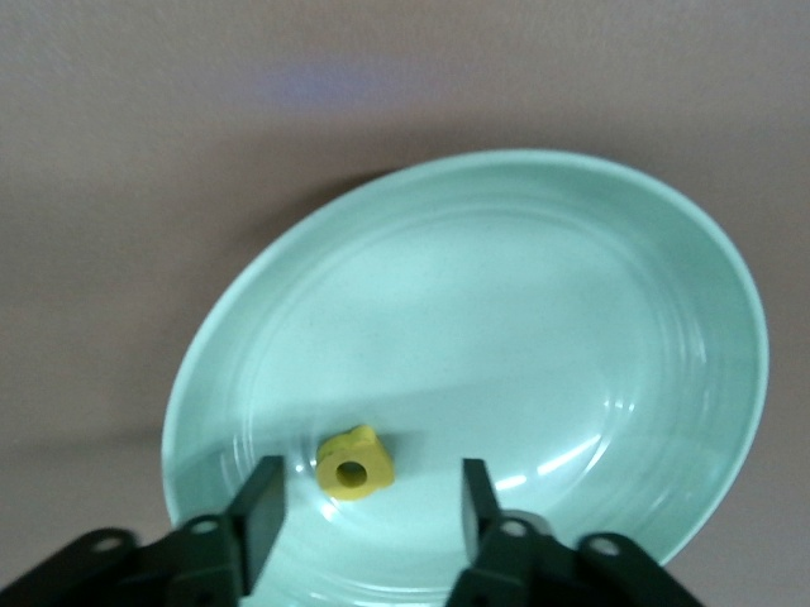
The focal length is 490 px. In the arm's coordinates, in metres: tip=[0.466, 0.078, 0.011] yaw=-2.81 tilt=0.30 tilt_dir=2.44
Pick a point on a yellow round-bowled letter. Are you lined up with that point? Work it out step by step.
Yellow round-bowled letter: pixel (355, 463)
Spot straight below the gripper: (373, 470)
Error right in the picture ≈ -0.006 m
Error up in the picture ≈ 0.000 m
Picture right, in the arm's axes = (cos(yaw), sin(yaw)) = (cos(-2.81), sin(-2.81)) = (-0.946, -0.326)
Picture up, in the arm's axes = (-sin(yaw), cos(yaw)) = (0.326, -0.946)
Move = error right × picture right + error up × picture up = -0.006 × (-0.946, -0.326) + 0.000 × (0.326, -0.946) = (0.006, 0.002) m
Target = tip + move = (0.466, 0.078) + (0.006, 0.002) = (0.472, 0.080) m
Distance to move = √(0.006² + 0.002²) = 0.006 m
Lined up (within 0.02 m)? 0.006 < 0.02, so yes
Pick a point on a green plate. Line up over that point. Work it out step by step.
Green plate: pixel (570, 316)
Spot straight below the gripper: (373, 470)
Error right in the picture ≈ 0.068 m
Error up in the picture ≈ 0.051 m
Picture right, in the arm's axes = (cos(yaw), sin(yaw)) = (cos(-2.81), sin(-2.81)) = (-0.946, -0.326)
Picture up, in the arm's axes = (-sin(yaw), cos(yaw)) = (0.326, -0.946)
Move = error right × picture right + error up × picture up = 0.068 × (-0.946, -0.326) + 0.051 × (0.326, -0.946) = (-0.048, -0.070) m
Target = tip + move = (0.466, 0.078) + (-0.048, -0.070) = (0.418, 0.008) m
Distance to move = √((-0.048)² + (-0.070)²) = 0.085 m
Lined up before the move (within 0.02 m)? 0.085 ≥ 0.02, so no
